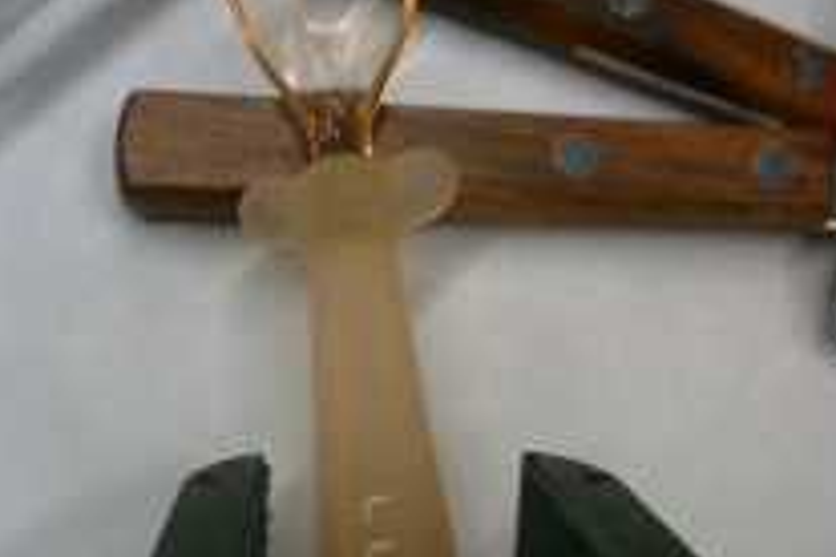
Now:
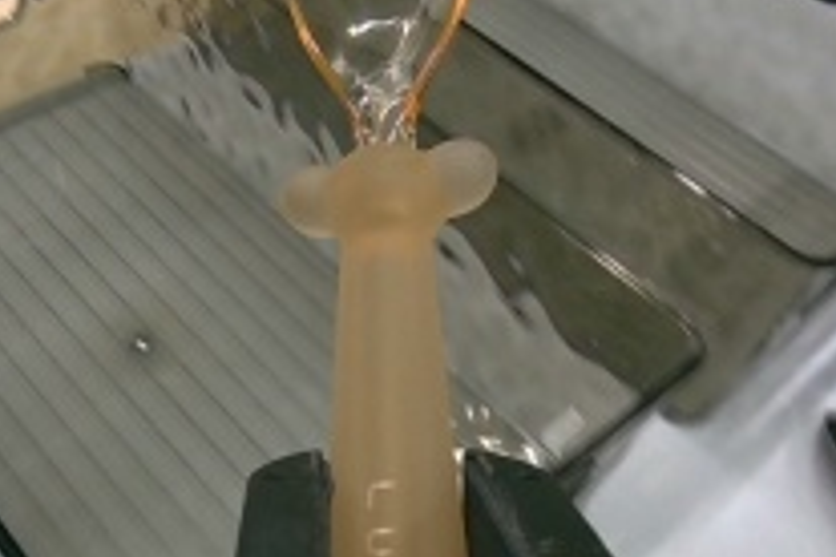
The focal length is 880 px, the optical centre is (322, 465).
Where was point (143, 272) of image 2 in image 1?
out of view
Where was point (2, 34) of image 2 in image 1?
out of view
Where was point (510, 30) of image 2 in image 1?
out of view
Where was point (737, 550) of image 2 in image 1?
out of view
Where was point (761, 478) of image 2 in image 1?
out of view
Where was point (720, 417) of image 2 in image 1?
out of view
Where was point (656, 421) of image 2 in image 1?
out of view
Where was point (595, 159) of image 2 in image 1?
out of view
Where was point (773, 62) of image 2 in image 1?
out of view
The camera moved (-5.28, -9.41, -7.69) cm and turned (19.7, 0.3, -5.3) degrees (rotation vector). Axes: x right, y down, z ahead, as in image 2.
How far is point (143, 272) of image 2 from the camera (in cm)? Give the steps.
Same point in image 1: out of view, so can't triangulate
Depth by eye ≈ 29.6 cm
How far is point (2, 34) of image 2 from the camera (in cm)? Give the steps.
Same point in image 1: out of view, so can't triangulate
Depth by eye ≈ 31.6 cm
